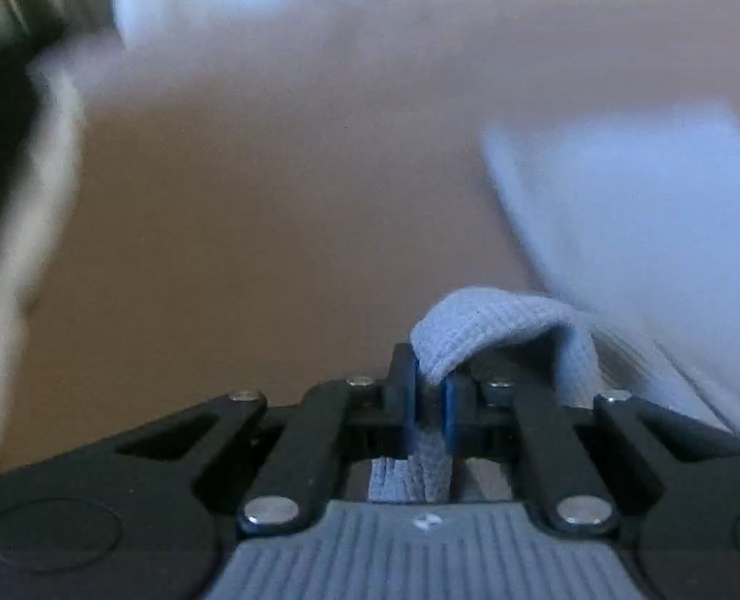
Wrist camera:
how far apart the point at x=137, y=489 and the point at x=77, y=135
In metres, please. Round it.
0.37 m
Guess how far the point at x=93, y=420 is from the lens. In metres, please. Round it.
0.22 m
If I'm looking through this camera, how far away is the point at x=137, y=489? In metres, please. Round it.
0.07 m
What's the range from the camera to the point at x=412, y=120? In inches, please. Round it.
11 in
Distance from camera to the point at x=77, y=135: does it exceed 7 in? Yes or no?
yes
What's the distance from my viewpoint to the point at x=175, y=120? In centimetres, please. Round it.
33 cm
